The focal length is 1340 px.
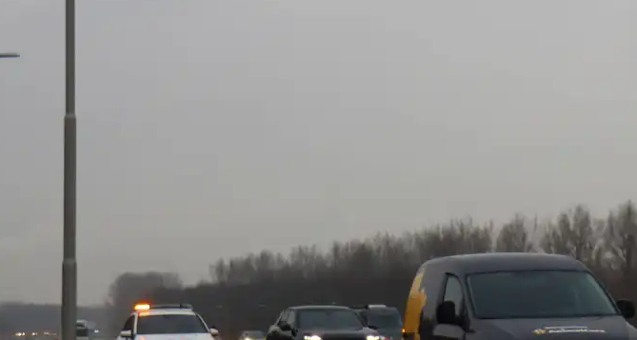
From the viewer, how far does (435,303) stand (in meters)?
16.2

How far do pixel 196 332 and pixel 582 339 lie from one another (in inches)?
656

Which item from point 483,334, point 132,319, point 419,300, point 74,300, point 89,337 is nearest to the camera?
point 483,334

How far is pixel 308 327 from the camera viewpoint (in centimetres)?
2860

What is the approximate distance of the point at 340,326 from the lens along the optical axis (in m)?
28.7

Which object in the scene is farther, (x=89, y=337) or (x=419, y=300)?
(x=89, y=337)

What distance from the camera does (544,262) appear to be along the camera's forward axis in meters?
16.1

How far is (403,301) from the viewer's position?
71.1 m

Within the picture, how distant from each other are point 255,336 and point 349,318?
4682cm

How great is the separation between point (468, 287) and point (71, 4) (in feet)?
30.6

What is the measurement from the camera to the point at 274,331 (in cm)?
2996

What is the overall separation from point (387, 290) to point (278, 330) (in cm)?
4728

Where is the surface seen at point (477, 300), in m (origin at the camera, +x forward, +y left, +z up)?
(15.24, -1.81, -1.49)

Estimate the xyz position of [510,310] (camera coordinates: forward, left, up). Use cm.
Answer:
(1508, -217, -158)

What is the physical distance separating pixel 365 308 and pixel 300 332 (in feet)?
51.0

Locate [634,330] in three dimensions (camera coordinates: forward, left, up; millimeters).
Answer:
(14716, -3508, -1776)

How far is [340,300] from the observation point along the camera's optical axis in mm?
79064

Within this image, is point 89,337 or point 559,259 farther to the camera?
point 89,337

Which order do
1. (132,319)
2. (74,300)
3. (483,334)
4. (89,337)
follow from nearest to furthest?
(483,334) → (74,300) → (132,319) → (89,337)

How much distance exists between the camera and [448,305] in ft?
49.5

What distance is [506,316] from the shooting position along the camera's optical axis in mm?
14882

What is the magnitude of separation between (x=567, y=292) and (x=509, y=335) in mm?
1764
